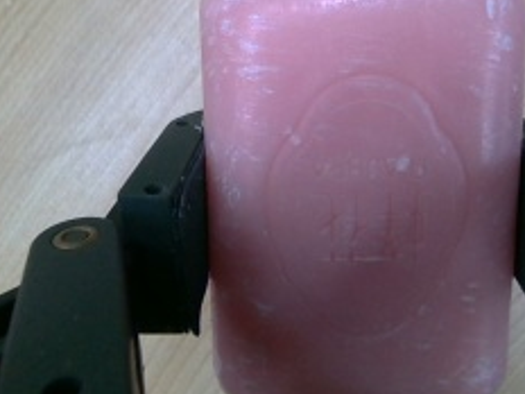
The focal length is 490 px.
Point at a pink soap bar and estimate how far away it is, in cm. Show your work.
Location: (365, 53)
Endpoints: (209, 185), (517, 185)
Size in pixels = 517 - 209 = 308 px
Real size ≈ 4.6 cm
Distance from the camera = focal length * real size / size in pixels = 490 * 4.6 / 308 = 7.3 cm
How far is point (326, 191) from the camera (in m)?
0.07
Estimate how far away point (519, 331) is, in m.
0.17
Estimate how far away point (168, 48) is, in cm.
16.2
